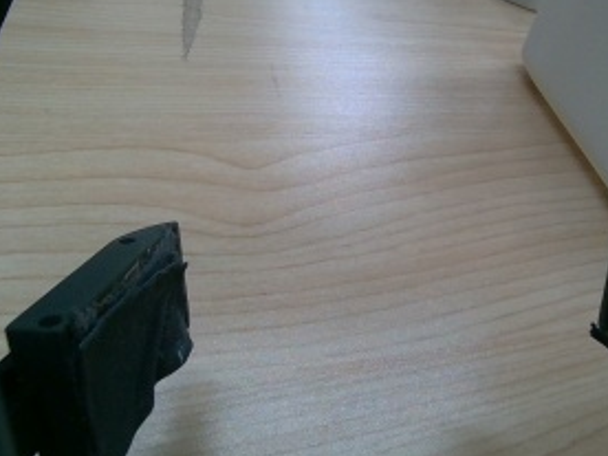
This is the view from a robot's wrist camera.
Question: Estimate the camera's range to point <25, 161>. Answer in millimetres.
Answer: Roughly 155 millimetres

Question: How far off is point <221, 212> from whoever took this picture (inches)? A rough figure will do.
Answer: Roughly 6 inches

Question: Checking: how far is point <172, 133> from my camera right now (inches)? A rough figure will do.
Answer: Roughly 7 inches

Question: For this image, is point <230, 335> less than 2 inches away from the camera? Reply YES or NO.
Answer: NO

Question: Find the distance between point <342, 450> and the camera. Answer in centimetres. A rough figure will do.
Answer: Roughly 11 centimetres

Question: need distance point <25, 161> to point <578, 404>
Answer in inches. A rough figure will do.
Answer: Roughly 7 inches

